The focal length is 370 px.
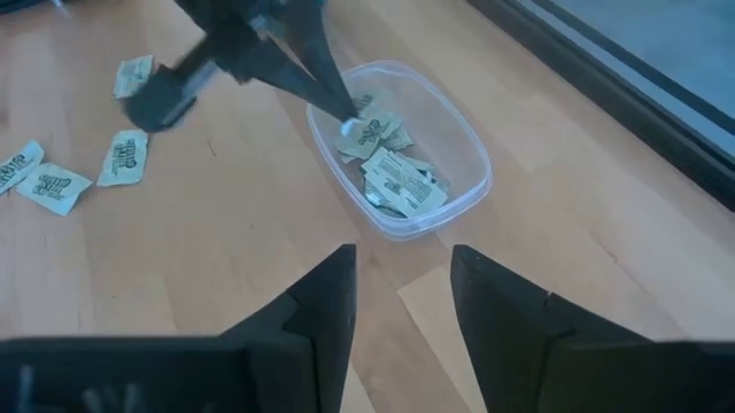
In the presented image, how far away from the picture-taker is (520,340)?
0.067 metres

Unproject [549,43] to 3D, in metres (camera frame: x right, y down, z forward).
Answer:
(0.173, -0.156, 0.352)

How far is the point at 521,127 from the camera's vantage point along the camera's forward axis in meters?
0.320

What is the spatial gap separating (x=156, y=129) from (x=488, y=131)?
0.820 ft

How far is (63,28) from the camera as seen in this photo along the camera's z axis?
0.436 meters

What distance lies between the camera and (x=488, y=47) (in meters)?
0.376

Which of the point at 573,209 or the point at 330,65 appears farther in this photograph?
the point at 573,209

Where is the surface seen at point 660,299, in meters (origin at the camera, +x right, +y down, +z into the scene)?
(0.189, 0.060, 0.238)

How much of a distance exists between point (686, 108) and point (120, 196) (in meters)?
0.473

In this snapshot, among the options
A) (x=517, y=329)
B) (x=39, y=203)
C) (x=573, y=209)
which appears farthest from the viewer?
(x=39, y=203)

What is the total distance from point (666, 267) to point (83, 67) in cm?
56.0

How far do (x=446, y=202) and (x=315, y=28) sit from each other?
148mm

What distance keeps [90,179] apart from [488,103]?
1.160ft

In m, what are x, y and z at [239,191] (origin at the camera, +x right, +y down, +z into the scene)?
(-0.104, -0.013, 0.301)

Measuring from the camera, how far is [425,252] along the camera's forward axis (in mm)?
266

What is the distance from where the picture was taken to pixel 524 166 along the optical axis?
0.982 ft

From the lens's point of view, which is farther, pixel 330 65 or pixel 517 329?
pixel 330 65

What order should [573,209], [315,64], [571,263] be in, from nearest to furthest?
[315,64]
[571,263]
[573,209]

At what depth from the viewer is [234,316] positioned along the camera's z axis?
249 millimetres

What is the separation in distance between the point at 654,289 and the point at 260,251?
269 millimetres

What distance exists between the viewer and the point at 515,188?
0.289m

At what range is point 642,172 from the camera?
0.289m

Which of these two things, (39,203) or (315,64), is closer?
(315,64)
